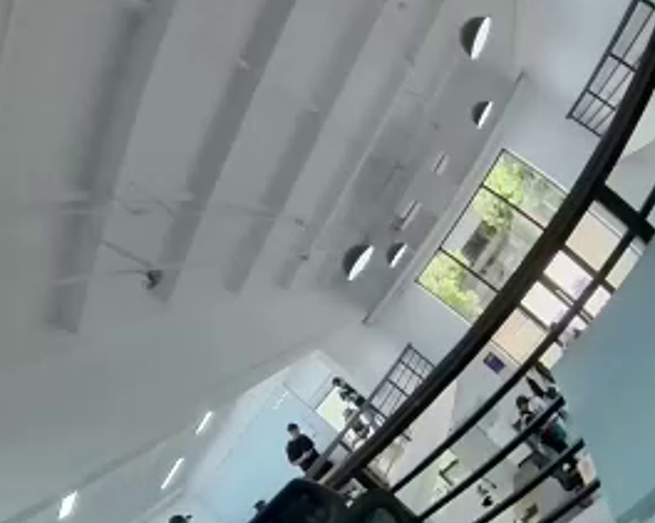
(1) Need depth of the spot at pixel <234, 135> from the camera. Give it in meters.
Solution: 4.20
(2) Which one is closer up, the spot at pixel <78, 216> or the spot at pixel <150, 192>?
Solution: spot at pixel <78, 216>
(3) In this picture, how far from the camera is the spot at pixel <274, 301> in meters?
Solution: 7.19
